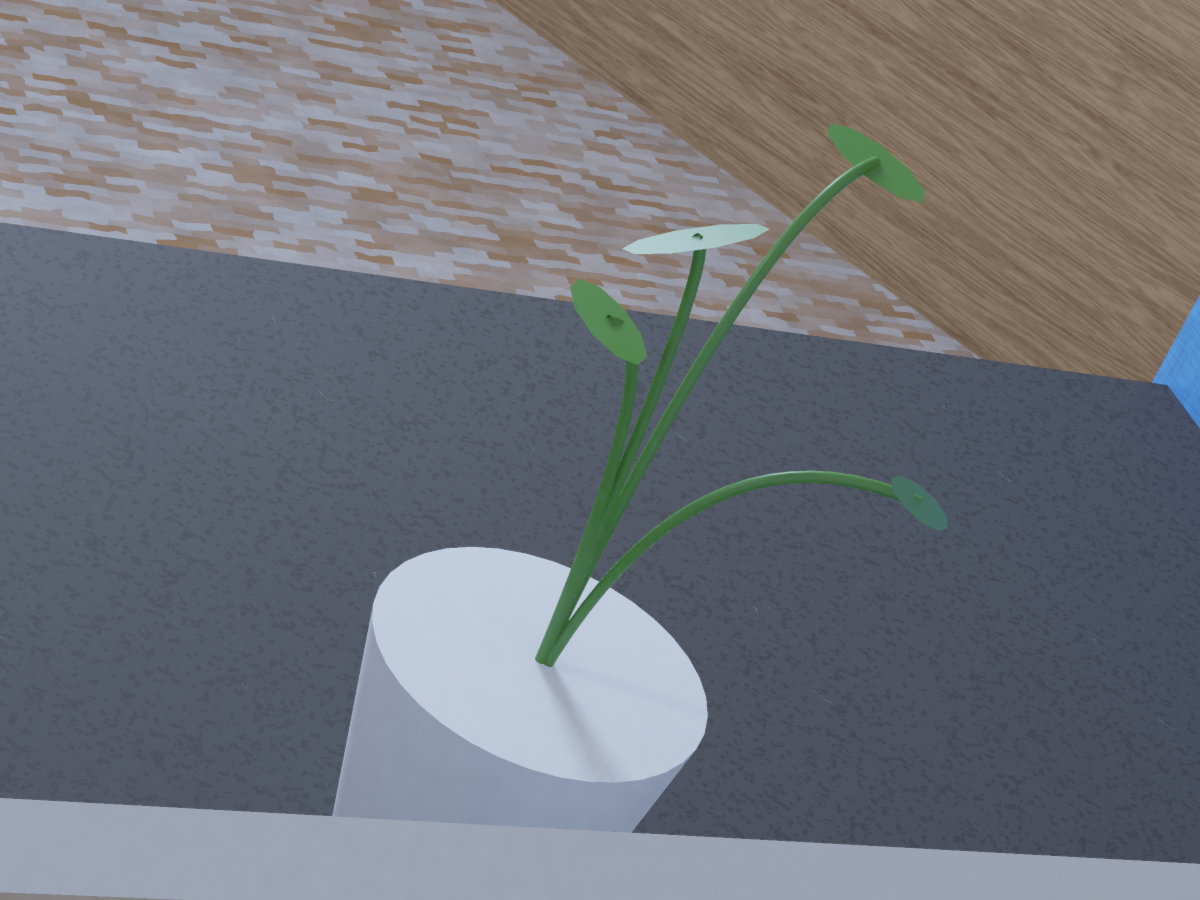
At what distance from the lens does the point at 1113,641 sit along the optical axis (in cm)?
143.0

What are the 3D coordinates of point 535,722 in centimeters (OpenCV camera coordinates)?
(-2.1, 8.9, 103.8)

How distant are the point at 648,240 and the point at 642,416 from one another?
0.062m

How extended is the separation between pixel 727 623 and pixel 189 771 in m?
0.286

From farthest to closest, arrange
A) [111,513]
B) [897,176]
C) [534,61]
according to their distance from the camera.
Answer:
[534,61] → [111,513] → [897,176]

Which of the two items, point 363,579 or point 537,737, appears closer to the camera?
point 537,737

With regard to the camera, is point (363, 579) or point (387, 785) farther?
point (363, 579)

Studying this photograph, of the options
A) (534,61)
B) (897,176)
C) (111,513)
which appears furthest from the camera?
(534,61)

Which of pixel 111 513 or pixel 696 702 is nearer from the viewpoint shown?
pixel 696 702

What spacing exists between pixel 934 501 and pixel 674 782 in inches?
9.59

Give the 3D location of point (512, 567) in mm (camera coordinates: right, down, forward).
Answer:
(-30, 41, 1106)

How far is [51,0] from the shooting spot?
11.207 ft

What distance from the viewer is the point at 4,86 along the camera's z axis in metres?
3.228

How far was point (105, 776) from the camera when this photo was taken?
1108 mm

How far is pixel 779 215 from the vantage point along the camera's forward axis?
363.1 centimetres

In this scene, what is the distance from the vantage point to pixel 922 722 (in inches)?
51.98

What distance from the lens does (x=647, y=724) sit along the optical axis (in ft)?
3.476

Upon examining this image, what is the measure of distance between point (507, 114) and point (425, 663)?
8.486ft

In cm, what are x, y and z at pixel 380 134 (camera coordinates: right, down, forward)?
(-23.7, -34.1, 343.9)

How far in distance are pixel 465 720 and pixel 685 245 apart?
6.83 inches

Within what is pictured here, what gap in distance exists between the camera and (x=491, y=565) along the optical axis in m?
1.103

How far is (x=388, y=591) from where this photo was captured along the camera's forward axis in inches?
42.04

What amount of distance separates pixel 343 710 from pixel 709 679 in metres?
0.174
